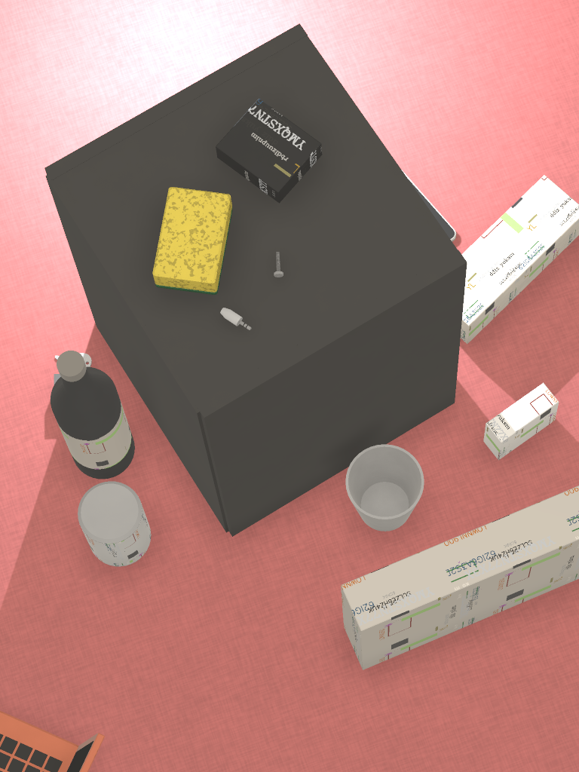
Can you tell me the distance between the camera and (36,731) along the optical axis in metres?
2.588

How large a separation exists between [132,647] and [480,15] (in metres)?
0.925

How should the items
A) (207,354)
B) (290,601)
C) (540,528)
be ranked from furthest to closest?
(290,601) → (540,528) → (207,354)

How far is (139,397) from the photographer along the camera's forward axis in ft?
8.962

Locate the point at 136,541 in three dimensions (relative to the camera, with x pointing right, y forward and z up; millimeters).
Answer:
(-177, 2598, -179)

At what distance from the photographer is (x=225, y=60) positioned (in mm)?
2879

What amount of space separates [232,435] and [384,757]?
18.38 inches

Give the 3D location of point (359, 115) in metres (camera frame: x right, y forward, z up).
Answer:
(0.073, 2.358, 0.283)

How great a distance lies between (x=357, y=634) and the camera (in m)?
2.481

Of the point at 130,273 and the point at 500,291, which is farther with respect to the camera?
the point at 500,291

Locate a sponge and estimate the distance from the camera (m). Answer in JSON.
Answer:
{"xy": [192, 240], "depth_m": 2.281}

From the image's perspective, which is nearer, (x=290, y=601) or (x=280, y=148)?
(x=280, y=148)

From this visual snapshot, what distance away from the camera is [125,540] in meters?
2.566

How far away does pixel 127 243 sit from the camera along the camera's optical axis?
2320mm

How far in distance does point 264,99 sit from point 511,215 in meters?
0.471

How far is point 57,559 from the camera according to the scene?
2.668 metres

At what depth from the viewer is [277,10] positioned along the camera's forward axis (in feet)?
9.513

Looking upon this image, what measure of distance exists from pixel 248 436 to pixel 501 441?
1.234 feet

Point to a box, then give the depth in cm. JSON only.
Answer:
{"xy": [520, 421], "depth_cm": 262.9}
